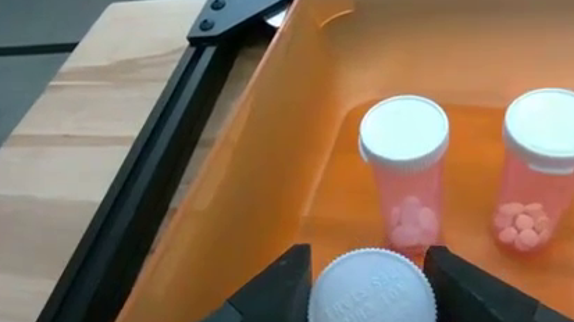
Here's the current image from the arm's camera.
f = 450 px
[INFO] the frame rail at pixel 159,182 distance to camera: 0.219 m
[INFO] the spot at pixel 487,304 observed depth: 0.070 m
[INFO] camera range to the spot at pixel 93,74: 0.314 m
[INFO] Distance (the frame rail at pixel 159,182, the spot at pixel 487,304): 0.177 m
[INFO] viewer distance to the spot at pixel 123,251: 0.197 m
[INFO] farther one between the spot at pixel 295,279 and the spot at pixel 260,0: the spot at pixel 260,0
